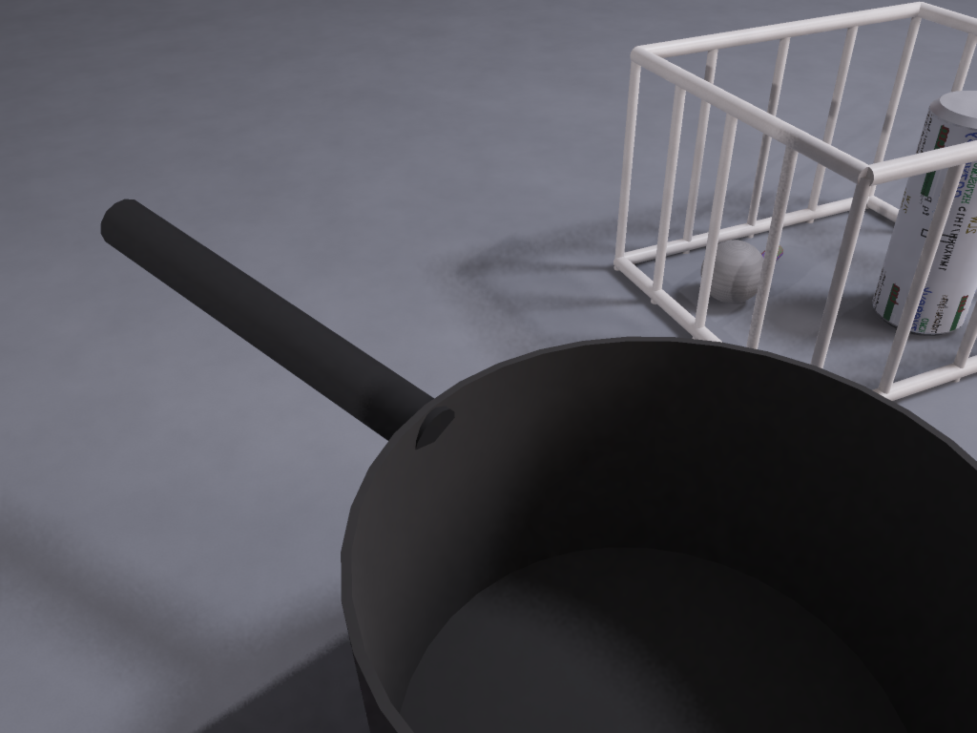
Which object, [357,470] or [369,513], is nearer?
[369,513]

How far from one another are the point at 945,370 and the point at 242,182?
533 millimetres

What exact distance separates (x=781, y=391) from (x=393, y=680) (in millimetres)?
177

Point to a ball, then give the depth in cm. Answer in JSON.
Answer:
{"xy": [736, 272], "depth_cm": 53.5}

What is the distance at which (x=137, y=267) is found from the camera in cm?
60.9

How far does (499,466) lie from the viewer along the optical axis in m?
0.344

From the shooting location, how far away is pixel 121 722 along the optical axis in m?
0.333

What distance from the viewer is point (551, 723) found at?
1.068 ft

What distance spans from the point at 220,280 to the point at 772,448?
0.222 m

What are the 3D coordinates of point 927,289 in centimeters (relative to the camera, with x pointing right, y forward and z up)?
(25.5, 50.8, 4.5)

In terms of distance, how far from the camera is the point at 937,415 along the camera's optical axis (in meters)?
0.470

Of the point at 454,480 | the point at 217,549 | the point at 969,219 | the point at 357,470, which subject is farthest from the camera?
the point at 969,219

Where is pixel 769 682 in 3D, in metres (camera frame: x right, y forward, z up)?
(0.108, 0.338, -0.122)

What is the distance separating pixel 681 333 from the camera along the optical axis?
0.535m

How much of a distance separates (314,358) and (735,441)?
0.547 ft

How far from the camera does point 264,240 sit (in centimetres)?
63.8

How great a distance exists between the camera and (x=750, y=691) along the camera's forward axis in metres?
0.335

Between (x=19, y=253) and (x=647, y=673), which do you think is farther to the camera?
(x=19, y=253)
